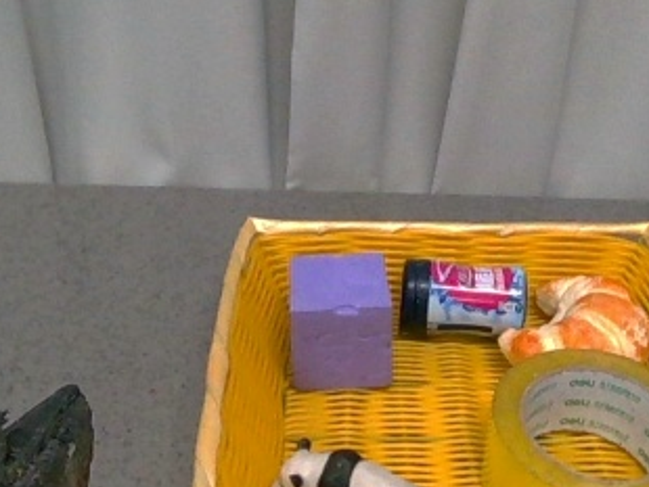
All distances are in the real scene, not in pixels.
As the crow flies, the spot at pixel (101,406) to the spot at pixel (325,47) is 31.1 centimetres.
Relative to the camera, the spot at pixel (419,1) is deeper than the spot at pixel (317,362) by 15.6 centimetres.
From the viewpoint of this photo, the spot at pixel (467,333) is 54.1 centimetres away.
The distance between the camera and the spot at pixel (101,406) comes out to 49.1 centimetres.
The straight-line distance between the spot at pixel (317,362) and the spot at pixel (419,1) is 30.8 centimetres.
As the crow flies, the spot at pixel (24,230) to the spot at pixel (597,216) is 46.8 centimetres.
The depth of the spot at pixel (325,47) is 63.3 centimetres.
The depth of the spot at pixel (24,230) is 65.2 centimetres.
